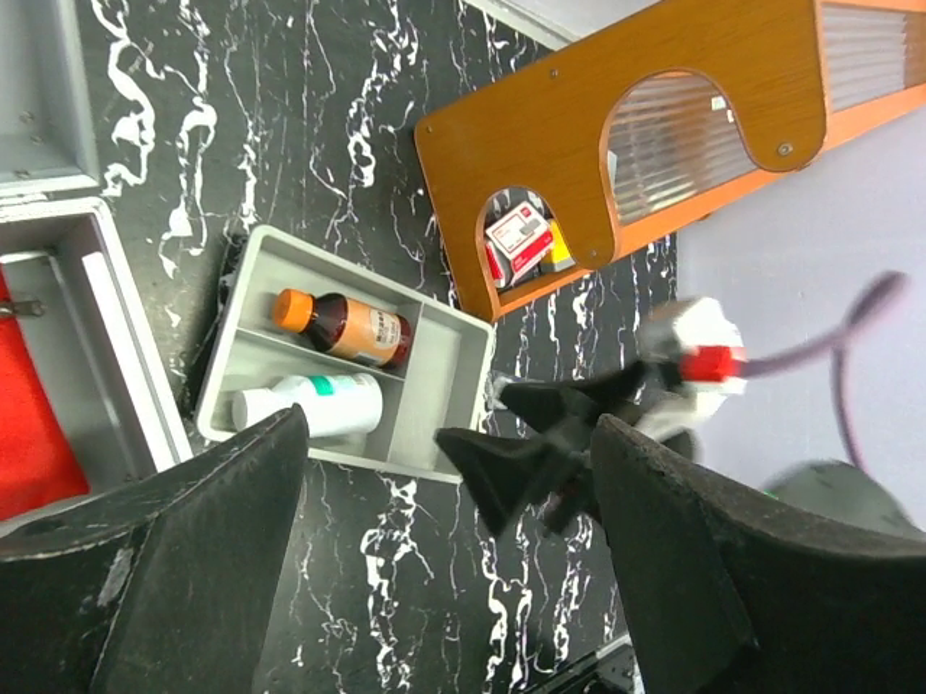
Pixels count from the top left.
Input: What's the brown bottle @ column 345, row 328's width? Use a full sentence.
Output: The brown bottle @ column 345, row 328 has a width of 4.1 centimeters.
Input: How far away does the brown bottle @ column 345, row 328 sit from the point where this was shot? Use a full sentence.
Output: The camera is separated from the brown bottle @ column 345, row 328 by 40.0 centimeters.
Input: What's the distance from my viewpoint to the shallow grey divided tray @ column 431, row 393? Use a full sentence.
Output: The shallow grey divided tray @ column 431, row 393 lies at roughly 51.0 centimeters from the camera.
